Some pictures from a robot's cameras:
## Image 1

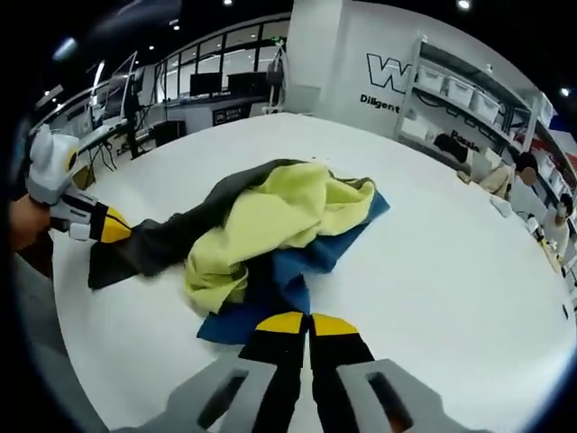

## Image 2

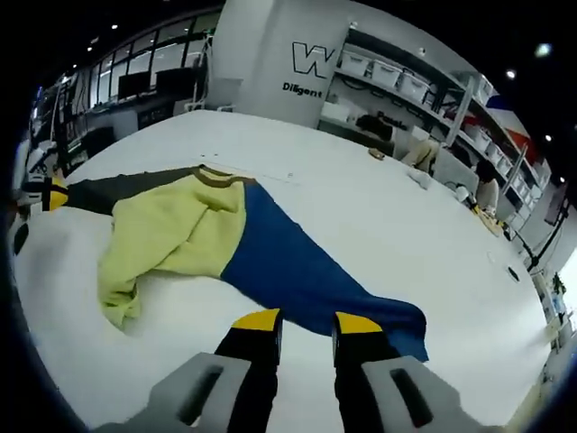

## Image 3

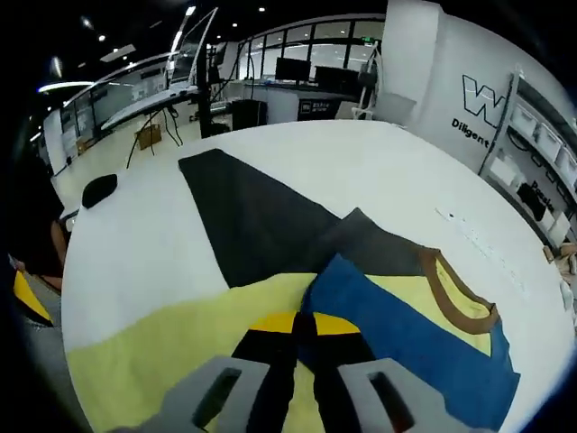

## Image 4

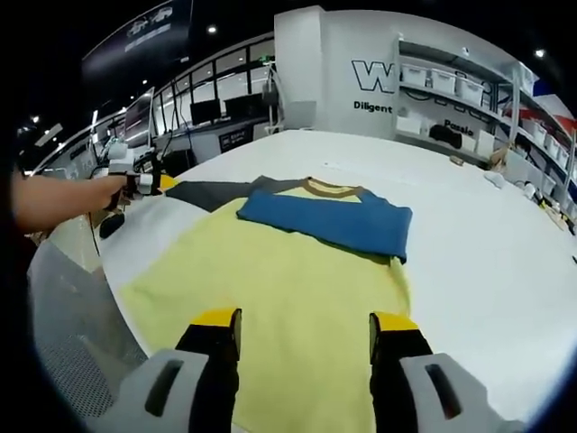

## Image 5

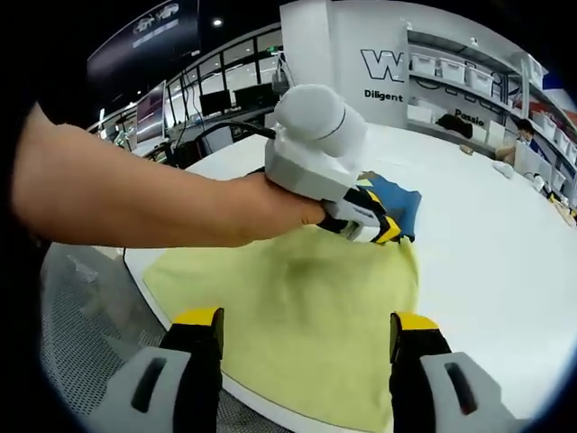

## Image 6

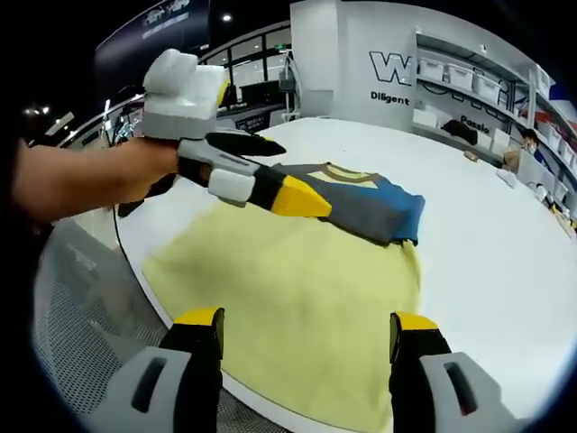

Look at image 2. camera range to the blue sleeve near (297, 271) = 0.234 metres
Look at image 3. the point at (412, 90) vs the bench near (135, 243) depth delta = 1.272 metres
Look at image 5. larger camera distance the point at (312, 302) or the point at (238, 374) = the point at (312, 302)
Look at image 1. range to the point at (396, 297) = 0.181 metres
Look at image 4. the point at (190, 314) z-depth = 0.178 metres
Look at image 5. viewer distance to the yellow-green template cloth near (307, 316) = 0.178 metres
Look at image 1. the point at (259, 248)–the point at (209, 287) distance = 0.055 metres
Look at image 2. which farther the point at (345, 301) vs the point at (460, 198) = the point at (460, 198)
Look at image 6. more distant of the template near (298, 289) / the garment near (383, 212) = the garment
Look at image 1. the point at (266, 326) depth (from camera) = 0.084 metres
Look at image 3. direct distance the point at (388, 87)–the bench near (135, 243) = 2.503 metres
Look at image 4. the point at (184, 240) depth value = 0.282 metres
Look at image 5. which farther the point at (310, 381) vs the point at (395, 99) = the point at (395, 99)
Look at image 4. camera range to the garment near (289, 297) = 0.200 metres
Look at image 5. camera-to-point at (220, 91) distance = 2.217 metres
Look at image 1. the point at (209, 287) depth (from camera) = 0.132 metres
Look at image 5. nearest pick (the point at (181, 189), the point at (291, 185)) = the point at (181, 189)
